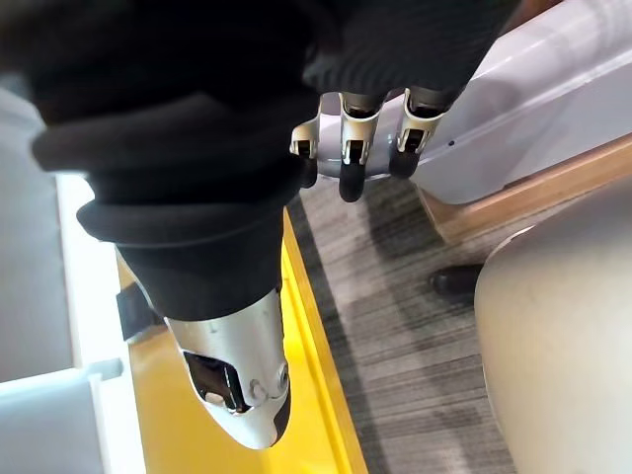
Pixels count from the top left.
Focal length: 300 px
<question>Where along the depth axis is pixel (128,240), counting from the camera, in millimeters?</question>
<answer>It's about 47 mm away.</answer>
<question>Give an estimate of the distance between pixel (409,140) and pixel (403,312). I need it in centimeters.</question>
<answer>Estimated: 50.5 cm.</answer>
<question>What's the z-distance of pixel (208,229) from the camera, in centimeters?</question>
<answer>Close to 4.6 cm.</answer>
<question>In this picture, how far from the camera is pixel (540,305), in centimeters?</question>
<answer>Estimated at 14.0 cm.</answer>
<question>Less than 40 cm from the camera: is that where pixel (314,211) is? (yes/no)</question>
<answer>no</answer>
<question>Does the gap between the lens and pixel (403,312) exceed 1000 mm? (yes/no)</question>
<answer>no</answer>
